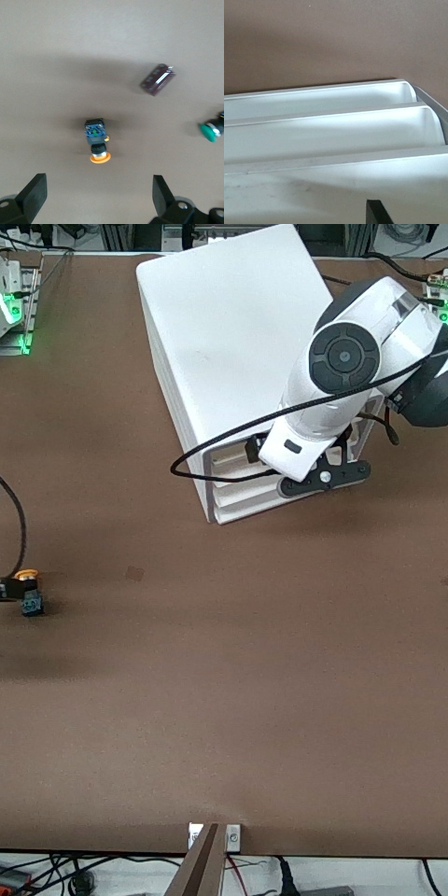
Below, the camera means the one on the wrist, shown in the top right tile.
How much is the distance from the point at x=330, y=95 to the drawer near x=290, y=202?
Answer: 14.6cm
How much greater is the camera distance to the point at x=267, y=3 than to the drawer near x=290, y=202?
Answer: 8.8cm
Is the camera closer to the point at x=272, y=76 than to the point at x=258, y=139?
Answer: No
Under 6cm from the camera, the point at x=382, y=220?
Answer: No
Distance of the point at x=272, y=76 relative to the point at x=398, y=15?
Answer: 15.0cm
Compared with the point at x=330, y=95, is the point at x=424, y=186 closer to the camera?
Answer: Yes
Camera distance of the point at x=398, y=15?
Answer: 31.6cm
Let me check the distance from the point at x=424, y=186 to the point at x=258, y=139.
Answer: 14.2cm
